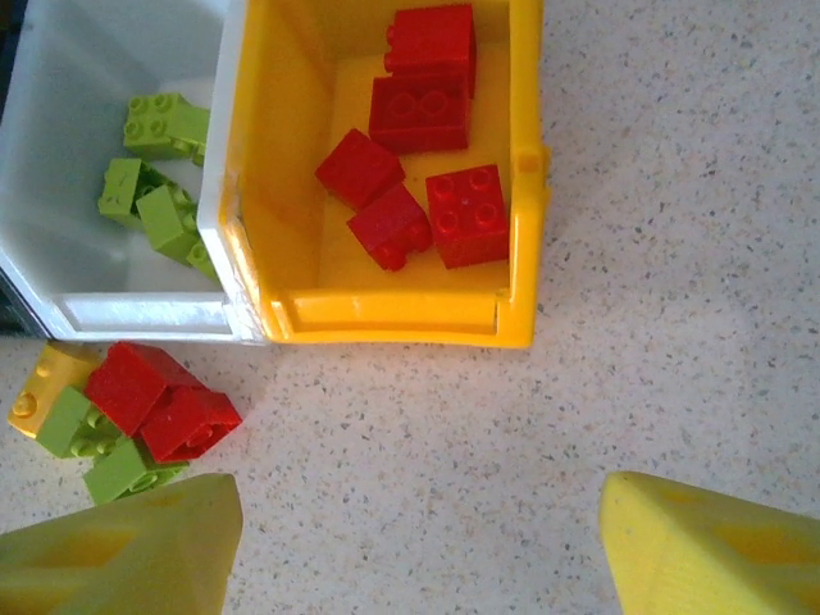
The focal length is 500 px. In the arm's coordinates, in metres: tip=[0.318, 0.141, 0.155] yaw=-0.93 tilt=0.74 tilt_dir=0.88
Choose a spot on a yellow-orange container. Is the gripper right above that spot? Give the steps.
Yellow-orange container: at (385, 314)
Spot straight below the gripper: (483, 464)
Offset right in the picture ≈ -0.036 m
Offset up in the picture ≈ 0.063 m
Picture right, in the arm's axes = (cos(yaw), sin(yaw)) = (cos(-0.93), sin(-0.93)) = (0.598, -0.802)
Picture up, in the arm's axes = (-sin(yaw), cos(yaw)) = (0.802, 0.598)
Move = offset right · picture right + offset up · picture up = -0.036 · (0.598, -0.802) + 0.063 · (0.802, 0.598) = (0.029, 0.067) m
New position = tip + move = (0.318, 0.141) + (0.029, 0.067) = (0.347, 0.208) m
Length of the move = √(0.029² + 0.067²) = 0.073 m
Lined up (within 0.02 m)? 0.073 ≥ 0.02, so no
